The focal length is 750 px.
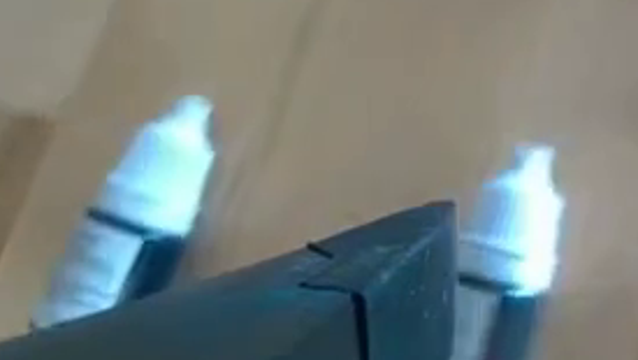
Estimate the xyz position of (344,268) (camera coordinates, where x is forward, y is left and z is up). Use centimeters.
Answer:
(8.2, -0.3, -0.9)

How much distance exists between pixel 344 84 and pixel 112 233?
4.9cm

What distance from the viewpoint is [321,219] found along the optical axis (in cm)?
15.0

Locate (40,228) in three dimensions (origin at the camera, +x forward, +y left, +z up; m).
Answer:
(0.164, 0.052, -0.009)

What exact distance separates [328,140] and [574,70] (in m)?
0.05

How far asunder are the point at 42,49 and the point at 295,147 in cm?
5.8

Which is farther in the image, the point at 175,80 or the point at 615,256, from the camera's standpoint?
the point at 175,80

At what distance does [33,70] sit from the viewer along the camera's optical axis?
0.558 ft

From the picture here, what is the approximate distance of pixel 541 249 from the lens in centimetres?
12.5

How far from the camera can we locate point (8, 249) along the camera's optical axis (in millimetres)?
164

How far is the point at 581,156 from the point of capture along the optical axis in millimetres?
139

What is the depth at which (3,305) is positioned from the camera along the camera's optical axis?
0.533 ft

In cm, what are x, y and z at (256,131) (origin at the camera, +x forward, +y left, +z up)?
(15.6, 1.1, 1.0)

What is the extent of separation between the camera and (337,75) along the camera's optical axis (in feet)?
0.50

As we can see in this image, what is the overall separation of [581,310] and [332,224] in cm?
4.9

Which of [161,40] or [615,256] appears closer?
[615,256]

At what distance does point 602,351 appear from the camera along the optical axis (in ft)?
0.43

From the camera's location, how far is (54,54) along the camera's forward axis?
0.17 meters

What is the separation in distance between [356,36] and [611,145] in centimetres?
5.6
